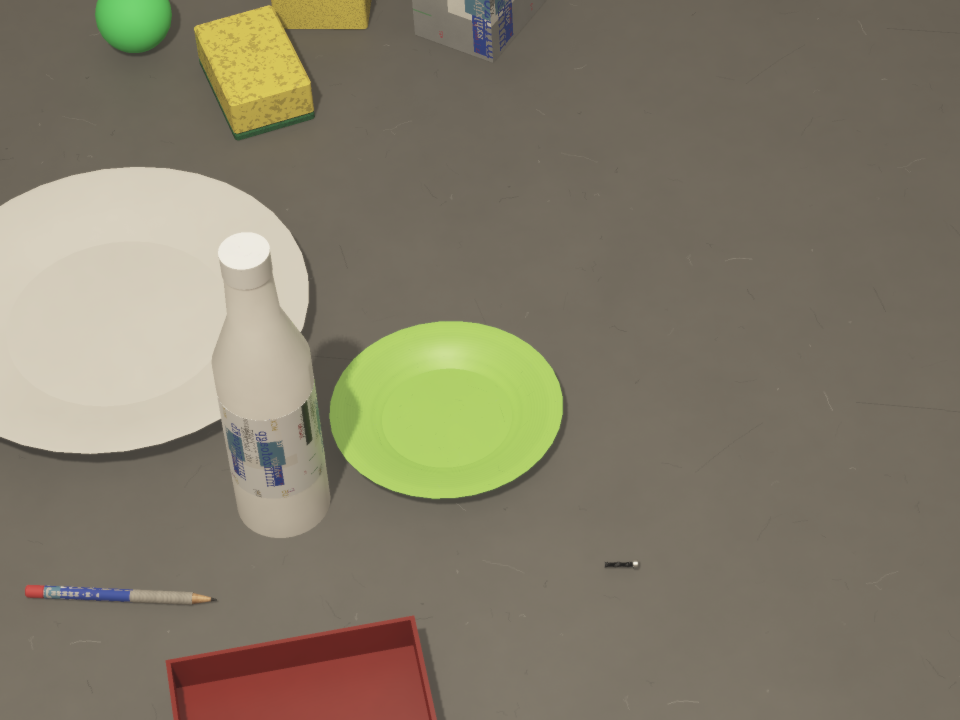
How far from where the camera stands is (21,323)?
1.85 meters

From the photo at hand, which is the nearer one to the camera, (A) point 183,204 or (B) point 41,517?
(B) point 41,517

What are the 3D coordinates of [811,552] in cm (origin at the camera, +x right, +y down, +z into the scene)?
(20.7, 12.0, 169.2)

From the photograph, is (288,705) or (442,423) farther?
(442,423)

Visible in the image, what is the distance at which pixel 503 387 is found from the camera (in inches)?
70.43

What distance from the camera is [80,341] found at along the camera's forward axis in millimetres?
1835

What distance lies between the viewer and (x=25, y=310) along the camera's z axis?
6.092ft

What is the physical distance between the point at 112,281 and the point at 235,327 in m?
0.30

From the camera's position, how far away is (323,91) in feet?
6.55

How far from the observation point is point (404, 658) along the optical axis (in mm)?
1649

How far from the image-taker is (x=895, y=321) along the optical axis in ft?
5.97

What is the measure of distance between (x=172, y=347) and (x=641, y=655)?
40.2 centimetres

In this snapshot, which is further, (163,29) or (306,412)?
(163,29)

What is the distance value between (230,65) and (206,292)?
0.20 m

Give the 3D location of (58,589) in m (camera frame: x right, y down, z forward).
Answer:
(-0.263, 0.143, 1.690)

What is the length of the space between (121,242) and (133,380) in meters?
0.13

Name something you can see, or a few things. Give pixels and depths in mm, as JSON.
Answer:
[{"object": "plate", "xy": [446, 409], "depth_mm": 1779}, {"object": "pen", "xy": [115, 595], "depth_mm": 1686}]

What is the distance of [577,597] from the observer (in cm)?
167.7
